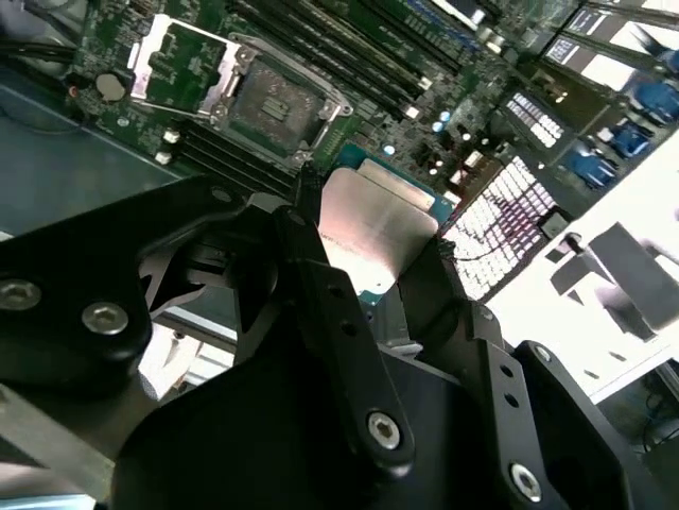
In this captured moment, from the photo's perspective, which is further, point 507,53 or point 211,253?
point 507,53

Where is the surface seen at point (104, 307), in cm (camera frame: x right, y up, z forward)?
(-3.6, -0.8, 6.5)

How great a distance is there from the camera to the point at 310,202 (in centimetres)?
12.5

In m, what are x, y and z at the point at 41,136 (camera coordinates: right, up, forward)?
(-0.229, 0.090, 0.323)

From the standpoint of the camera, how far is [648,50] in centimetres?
30.0

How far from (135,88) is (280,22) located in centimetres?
10.8

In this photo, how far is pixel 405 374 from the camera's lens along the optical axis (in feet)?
0.276

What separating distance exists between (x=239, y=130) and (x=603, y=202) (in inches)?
10.11

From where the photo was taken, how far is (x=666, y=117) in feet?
0.655

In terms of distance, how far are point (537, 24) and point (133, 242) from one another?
1.031ft

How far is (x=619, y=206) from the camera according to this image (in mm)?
199

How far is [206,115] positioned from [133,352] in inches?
11.42

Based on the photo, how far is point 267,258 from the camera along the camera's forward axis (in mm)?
104

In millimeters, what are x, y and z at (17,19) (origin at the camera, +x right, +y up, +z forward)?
(-235, 172, 307)

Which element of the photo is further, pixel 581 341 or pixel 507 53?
pixel 581 341

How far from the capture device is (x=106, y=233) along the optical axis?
0.258ft

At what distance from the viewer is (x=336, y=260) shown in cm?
15.2

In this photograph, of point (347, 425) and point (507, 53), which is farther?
point (507, 53)

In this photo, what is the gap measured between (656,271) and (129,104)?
1.371 feet

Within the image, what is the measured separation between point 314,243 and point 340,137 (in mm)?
253

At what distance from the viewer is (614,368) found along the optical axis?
20.51 inches

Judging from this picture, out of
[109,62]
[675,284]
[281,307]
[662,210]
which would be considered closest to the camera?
[281,307]

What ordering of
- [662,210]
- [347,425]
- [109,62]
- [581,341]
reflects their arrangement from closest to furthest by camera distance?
[347,425]
[109,62]
[662,210]
[581,341]
